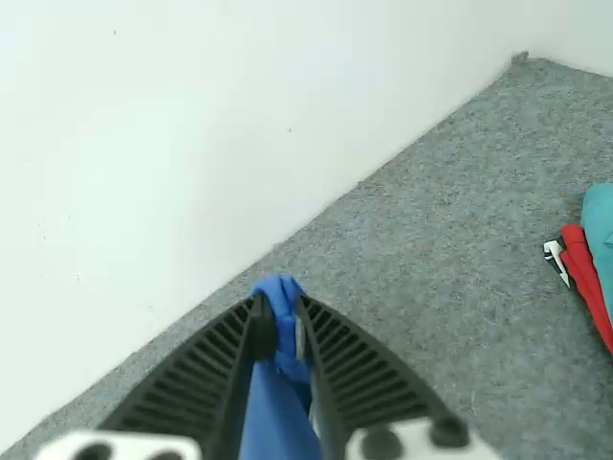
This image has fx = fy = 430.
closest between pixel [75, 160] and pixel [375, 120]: pixel [75, 160]
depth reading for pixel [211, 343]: 10.6 centimeters
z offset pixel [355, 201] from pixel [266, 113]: 10.9 centimeters
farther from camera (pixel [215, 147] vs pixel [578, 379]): pixel [215, 147]
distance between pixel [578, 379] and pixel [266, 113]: 37.9 centimeters
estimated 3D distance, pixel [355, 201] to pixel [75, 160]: 33.3 centimeters
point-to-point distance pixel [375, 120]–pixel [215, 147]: 22.4 centimeters
